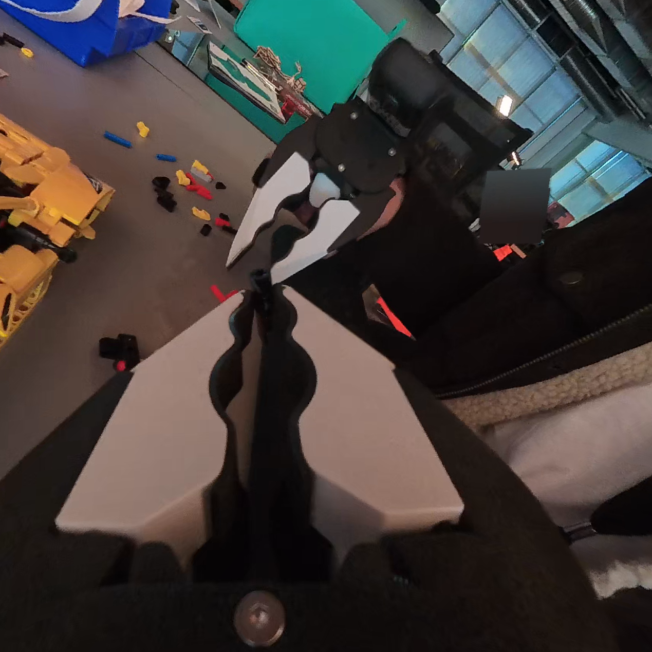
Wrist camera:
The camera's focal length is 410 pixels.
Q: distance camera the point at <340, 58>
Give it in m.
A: 1.23 meters
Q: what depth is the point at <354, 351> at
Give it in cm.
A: 10 centimeters
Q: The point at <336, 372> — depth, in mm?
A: 96 millimeters
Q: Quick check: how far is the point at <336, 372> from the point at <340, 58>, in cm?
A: 137 centimeters
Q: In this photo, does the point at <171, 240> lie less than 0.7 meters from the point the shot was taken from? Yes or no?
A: yes
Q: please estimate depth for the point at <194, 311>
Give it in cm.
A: 27 centimeters
